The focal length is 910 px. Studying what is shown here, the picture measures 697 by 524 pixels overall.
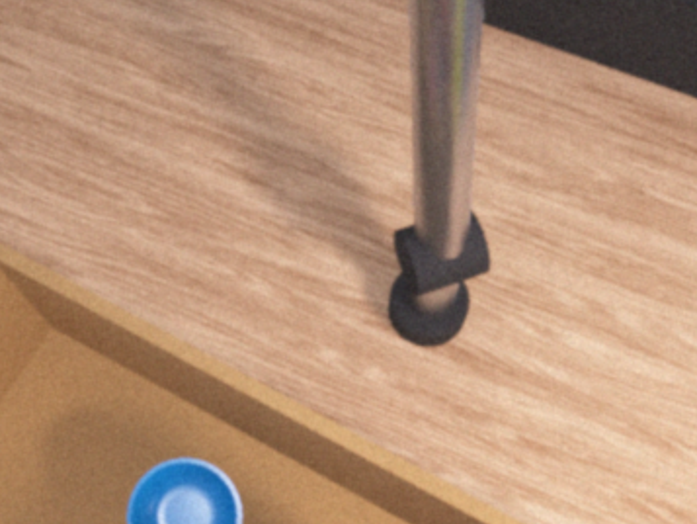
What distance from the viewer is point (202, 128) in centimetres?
92.4

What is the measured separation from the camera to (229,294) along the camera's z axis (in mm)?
852

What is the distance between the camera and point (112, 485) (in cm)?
77.6

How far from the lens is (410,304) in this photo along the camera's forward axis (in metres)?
0.80

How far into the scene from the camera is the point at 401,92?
941 mm

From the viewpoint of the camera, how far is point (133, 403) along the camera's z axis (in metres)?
0.81

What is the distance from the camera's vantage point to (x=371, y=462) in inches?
24.46

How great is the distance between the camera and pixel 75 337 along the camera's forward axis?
814mm

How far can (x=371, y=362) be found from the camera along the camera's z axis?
826 millimetres
